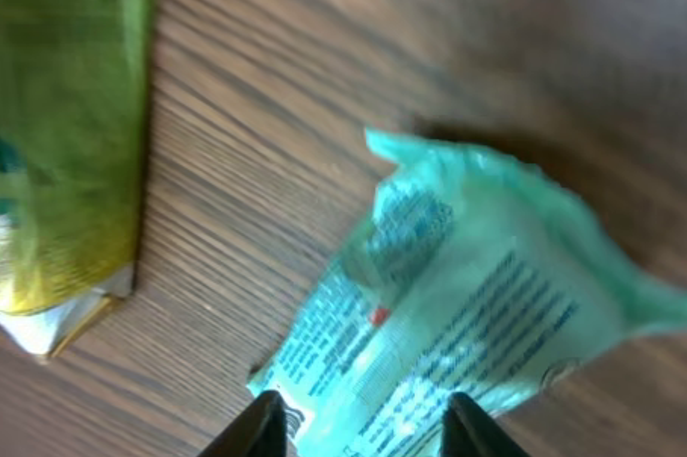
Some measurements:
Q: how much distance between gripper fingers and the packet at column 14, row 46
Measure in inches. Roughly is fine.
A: My estimate: 4in.
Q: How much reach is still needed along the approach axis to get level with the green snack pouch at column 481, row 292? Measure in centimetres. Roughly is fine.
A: Approximately 2cm.
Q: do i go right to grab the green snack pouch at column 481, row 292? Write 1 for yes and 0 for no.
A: 1
